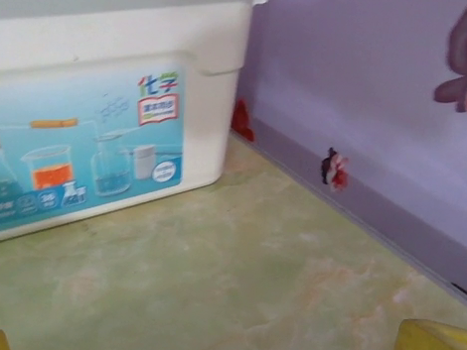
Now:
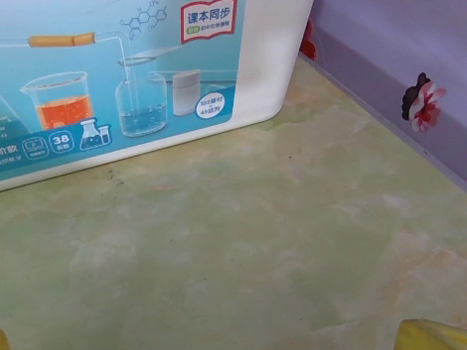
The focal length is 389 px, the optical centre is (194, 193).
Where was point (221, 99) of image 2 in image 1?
[172, 166]
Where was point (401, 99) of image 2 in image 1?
[320, 168]
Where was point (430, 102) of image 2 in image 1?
[340, 169]
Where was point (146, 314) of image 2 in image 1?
[115, 325]
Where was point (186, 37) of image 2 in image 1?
[142, 121]
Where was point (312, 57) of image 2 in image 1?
[252, 139]
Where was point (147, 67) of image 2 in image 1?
[115, 143]
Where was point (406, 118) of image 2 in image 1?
[326, 182]
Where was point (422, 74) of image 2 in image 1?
[331, 148]
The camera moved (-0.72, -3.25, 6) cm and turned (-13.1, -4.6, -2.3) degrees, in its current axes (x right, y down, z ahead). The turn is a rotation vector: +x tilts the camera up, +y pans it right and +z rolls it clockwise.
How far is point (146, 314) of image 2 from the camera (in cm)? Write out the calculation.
In image 1: (115, 325)
Lens distortion: small
Without the rotation = (115, 325) rotated by (13.1, 4.6, 2.3) degrees = (147, 228)
Parallax in y = 228 - 314 = -86 px
Pixels from centre = 228 - 193 = 35 px
Depth = (focal length * move down - pixels from centre * move ahead) / parallax = (389 * (-3.25) - 35 * 6) / (-86) = (-1264.25 - 210) / (-86) = -1474.25 / (-86) = 17.1 cm
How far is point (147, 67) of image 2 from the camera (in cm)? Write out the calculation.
In image 1: (115, 143)
Lens distortion: small
Without the rotation = (115, 143) rotated by (13.1, 4.6, 2.3) degrees = (148, 47)
Parallax in y = 47 - 67 = -20 px
Pixels from centre = 47 - 193 = -146 px
Depth = (focal length * move down - pixels from centre * move ahead) / parallax = (389 * (-3.25) - (-146) * 6) / (-20) = (-1264.25 - (-876)) / (-20) = -388.25 / (-20) = 19.4 cm
